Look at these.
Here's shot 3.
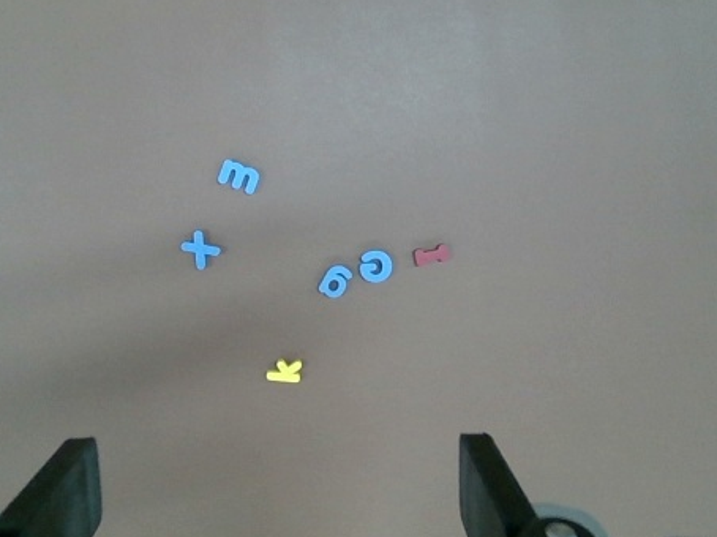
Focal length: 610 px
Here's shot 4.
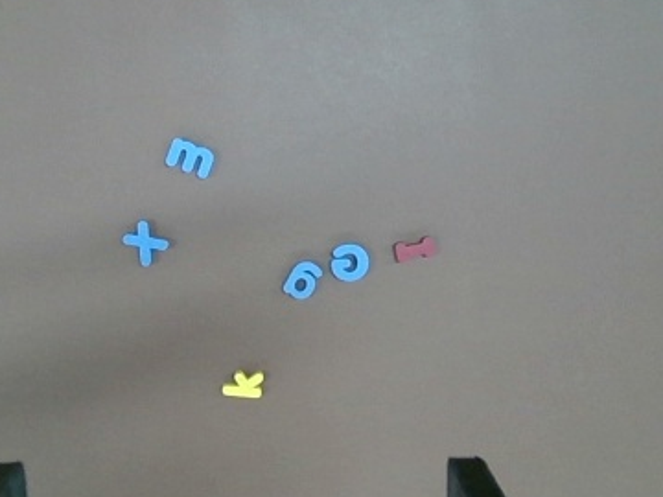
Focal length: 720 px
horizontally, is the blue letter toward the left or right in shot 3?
left
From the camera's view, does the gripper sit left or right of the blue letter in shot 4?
right
